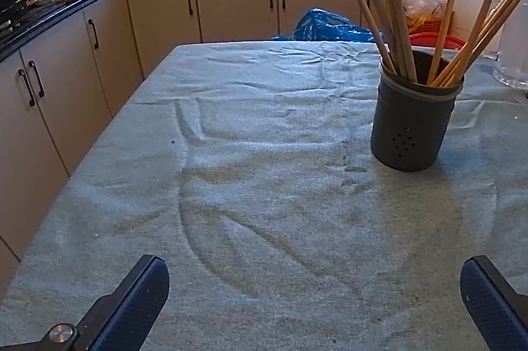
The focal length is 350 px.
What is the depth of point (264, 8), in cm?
139.5
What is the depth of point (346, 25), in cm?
90.4
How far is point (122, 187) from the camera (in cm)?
30.8
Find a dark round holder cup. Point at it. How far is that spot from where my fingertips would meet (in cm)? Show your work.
Where the fingertips would meet: at (315, 248), depth ~ 13.1 cm
Dark round holder cup: at (410, 112), depth ~ 29.7 cm
Forward = object depth - fingertip depth = 29.7 - 13.1 = 16.6 cm
Right of the fingertips ~ 8.4 cm
Down from the fingertips ~ -7.6 cm
Total distance = sqrt(forward**2 + right**2 + down**2) = sqrt(16.6**2 + 8.4**2 + (-7.6)**2) = 20.1 cm
